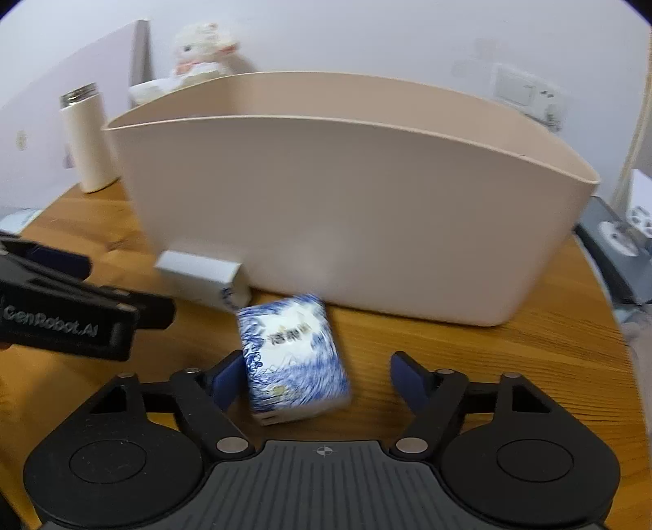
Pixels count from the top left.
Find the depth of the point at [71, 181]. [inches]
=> Close to 27.0 in.
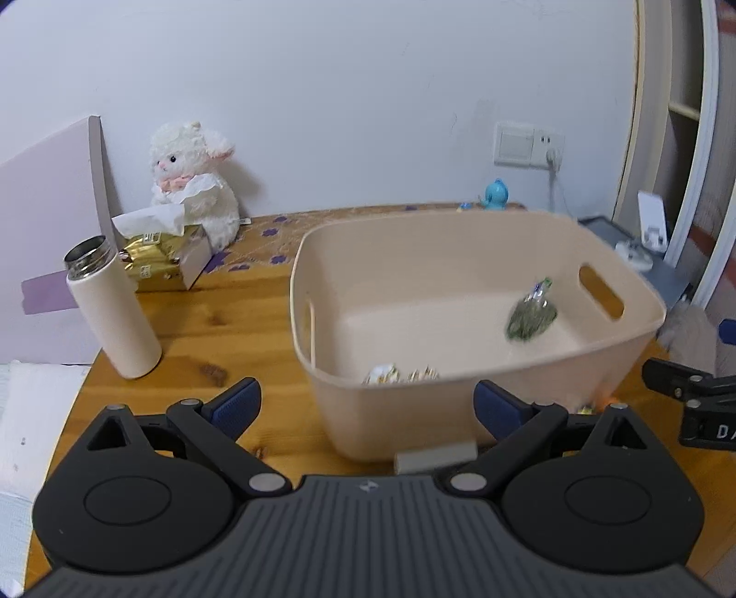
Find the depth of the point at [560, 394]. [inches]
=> Close to 8.2 in.
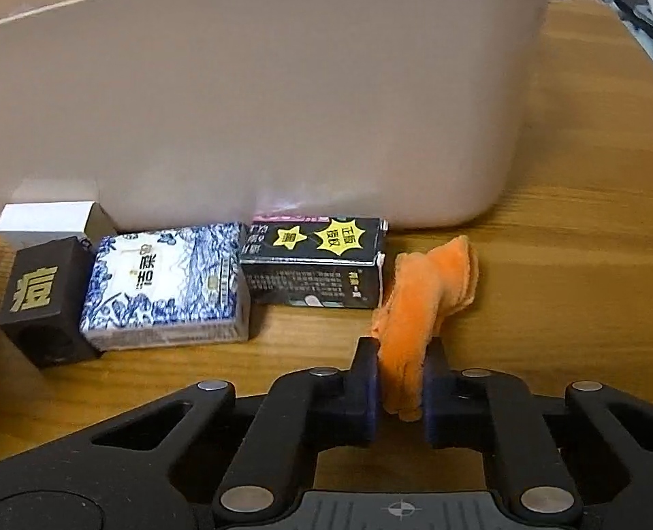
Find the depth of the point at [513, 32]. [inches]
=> Close to 5.2 in.
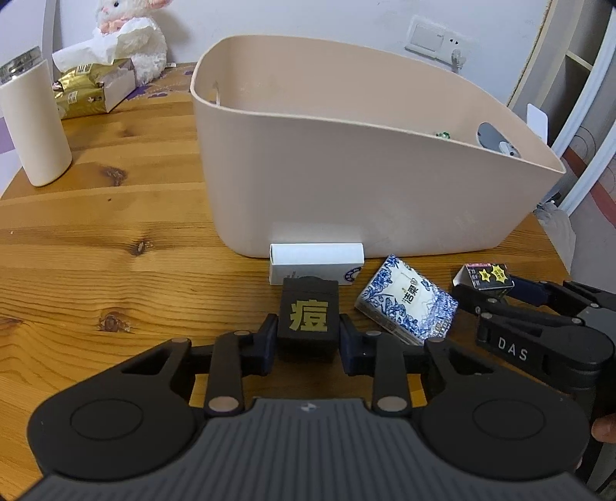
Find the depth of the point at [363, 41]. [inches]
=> Close to 19.2 in.
